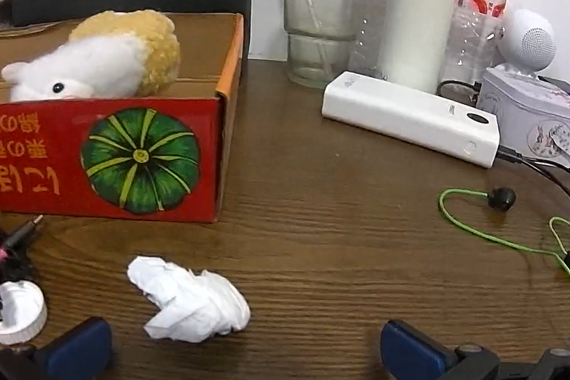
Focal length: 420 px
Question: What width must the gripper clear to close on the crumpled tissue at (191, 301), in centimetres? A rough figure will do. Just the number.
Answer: 3

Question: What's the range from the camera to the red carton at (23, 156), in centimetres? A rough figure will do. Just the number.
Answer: 19

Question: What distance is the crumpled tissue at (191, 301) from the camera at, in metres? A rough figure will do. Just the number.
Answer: 0.14

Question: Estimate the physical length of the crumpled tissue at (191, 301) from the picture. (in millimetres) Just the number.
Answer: 40

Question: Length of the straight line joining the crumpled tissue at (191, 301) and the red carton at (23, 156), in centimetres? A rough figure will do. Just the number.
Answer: 12

